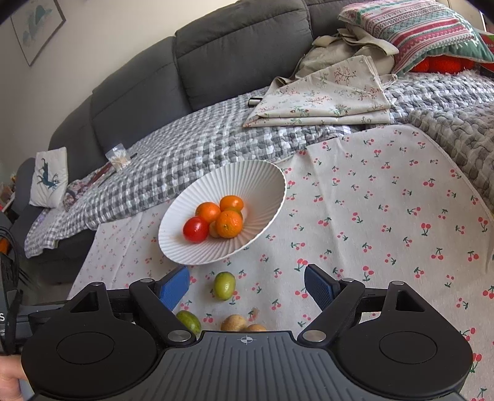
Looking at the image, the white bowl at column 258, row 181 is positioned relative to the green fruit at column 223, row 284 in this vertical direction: up.
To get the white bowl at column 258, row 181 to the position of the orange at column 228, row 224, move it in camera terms 0.041 meters to the left, 0.065 meters down and 0.070 meters back.
